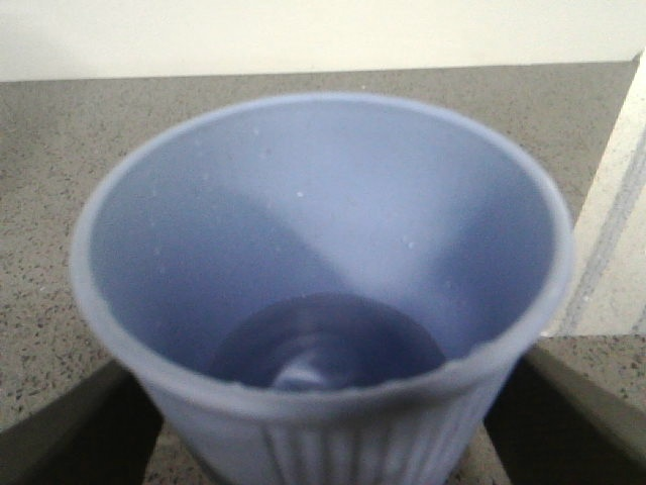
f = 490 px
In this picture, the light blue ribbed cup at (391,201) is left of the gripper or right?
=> Right.
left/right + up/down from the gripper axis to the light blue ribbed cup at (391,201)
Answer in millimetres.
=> 16 mm right, then 35 mm up.
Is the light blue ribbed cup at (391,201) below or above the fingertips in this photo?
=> Above.
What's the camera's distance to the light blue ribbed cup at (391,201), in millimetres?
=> Approximately 122 mm.
